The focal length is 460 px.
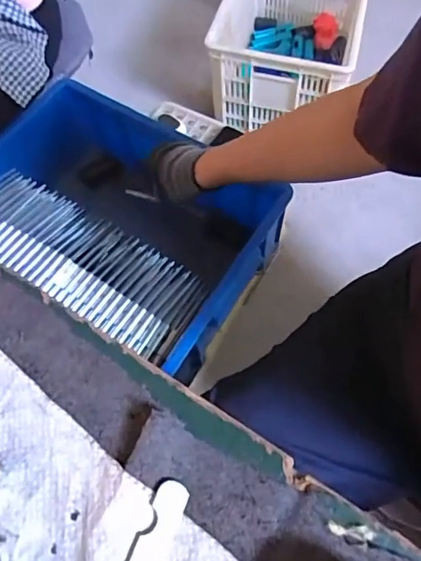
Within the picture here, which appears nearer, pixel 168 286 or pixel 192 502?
pixel 192 502

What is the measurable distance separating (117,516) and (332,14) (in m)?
1.405

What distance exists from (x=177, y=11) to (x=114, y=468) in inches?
60.51

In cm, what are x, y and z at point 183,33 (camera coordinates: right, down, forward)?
(-8.6, -81.2, 146.5)

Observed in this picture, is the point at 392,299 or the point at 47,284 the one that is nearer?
the point at 392,299

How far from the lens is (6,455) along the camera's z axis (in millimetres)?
324

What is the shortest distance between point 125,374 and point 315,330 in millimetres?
252

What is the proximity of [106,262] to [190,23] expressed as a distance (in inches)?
46.65

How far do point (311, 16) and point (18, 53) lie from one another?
92.8cm

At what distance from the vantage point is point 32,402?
0.332m

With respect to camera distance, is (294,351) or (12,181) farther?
(12,181)

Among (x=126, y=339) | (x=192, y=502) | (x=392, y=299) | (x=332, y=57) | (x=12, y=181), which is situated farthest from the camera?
(x=332, y=57)

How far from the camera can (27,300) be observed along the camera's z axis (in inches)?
14.47

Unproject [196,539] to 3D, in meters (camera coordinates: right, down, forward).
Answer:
(-0.007, 0.155, 0.294)

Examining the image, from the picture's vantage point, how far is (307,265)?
1003 mm

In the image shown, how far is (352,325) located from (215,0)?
1.411 metres

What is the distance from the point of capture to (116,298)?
1.958 feet

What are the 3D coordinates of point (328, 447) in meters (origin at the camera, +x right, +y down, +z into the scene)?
(0.110, 0.152, 0.435)

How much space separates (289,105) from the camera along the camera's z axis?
104.0cm

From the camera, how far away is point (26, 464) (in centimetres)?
32.0

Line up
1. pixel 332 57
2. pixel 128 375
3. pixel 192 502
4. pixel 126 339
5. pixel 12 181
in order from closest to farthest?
pixel 192 502, pixel 128 375, pixel 126 339, pixel 12 181, pixel 332 57

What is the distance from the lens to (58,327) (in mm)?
358

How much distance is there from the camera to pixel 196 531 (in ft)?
0.971
